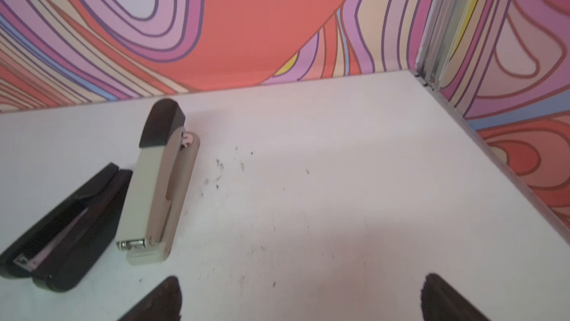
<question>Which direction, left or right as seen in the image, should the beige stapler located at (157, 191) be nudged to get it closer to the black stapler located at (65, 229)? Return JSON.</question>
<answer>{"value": "left"}</answer>
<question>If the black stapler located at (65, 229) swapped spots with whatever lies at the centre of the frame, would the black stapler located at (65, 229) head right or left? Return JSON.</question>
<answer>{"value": "right"}</answer>
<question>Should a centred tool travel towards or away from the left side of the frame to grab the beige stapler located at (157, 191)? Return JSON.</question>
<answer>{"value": "towards"}</answer>
